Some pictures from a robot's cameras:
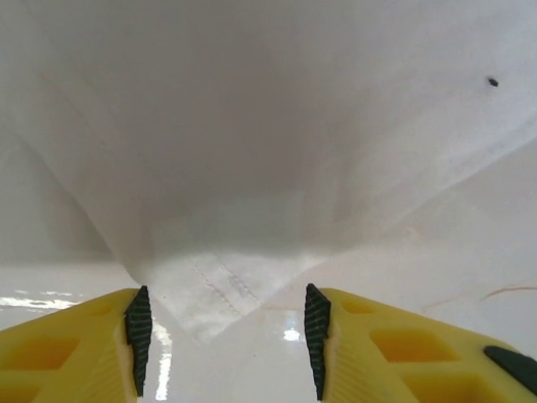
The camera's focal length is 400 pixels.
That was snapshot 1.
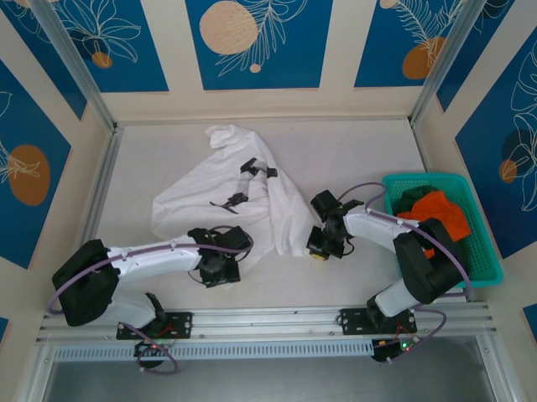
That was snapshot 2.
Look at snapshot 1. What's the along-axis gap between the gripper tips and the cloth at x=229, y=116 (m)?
0.016 meters

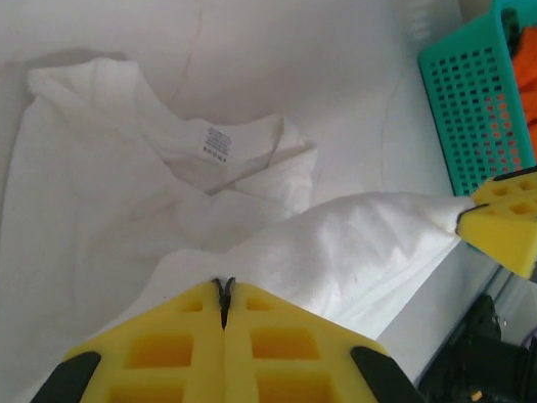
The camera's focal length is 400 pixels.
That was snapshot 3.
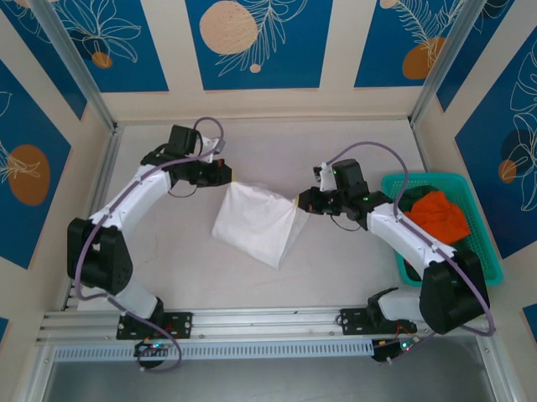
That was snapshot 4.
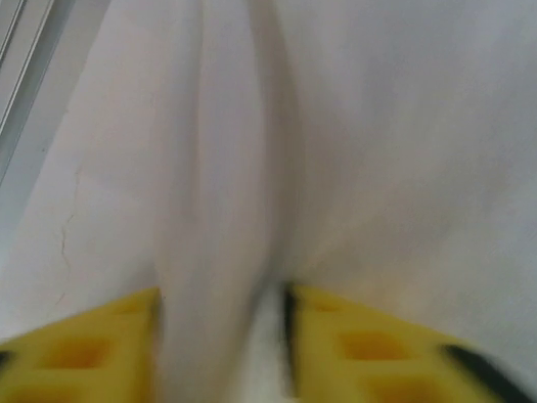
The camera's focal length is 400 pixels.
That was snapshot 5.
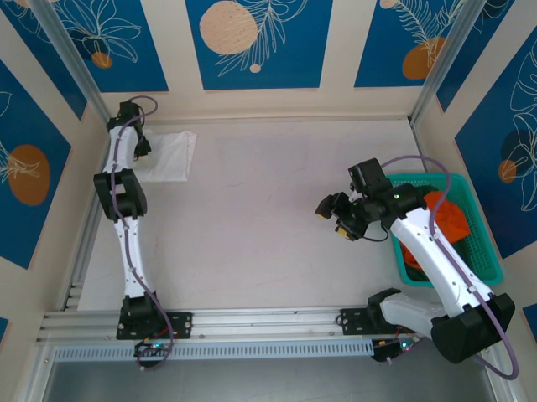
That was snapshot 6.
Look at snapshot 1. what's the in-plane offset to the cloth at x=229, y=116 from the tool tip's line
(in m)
0.001 meters right, 0.041 meters up

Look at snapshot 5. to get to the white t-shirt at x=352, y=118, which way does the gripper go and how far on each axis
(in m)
0.032 meters right, 0.037 meters up, 0.028 meters forward

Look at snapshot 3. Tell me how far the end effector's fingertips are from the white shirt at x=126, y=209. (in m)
0.181 meters

